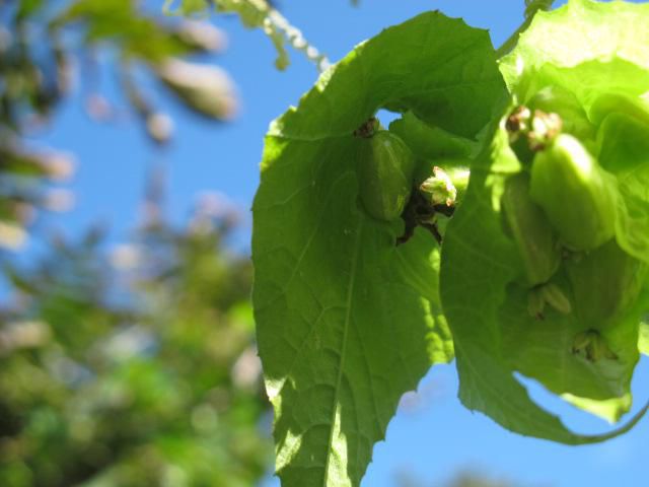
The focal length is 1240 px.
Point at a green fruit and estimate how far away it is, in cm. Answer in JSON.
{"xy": [575, 194], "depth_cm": 21.6}
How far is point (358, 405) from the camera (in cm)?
26.2
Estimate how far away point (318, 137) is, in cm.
24.7
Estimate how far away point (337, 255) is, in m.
0.262
